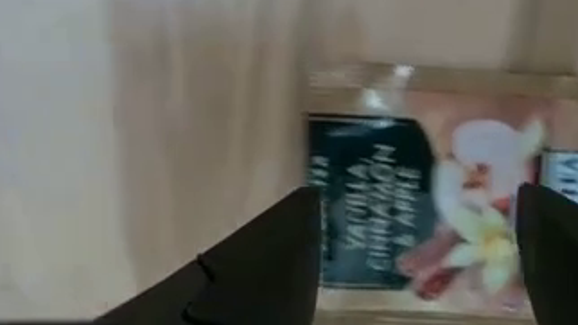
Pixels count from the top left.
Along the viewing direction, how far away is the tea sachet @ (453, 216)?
0.138 meters
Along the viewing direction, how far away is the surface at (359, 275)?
0.147 meters
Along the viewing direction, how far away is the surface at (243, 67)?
0.133 meters
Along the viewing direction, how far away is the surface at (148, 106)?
0.140 meters
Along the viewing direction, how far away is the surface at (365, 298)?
0.149 meters
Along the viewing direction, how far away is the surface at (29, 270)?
0.161 meters
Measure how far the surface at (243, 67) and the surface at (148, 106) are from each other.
0.025 meters
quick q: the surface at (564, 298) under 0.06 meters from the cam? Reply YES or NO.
NO
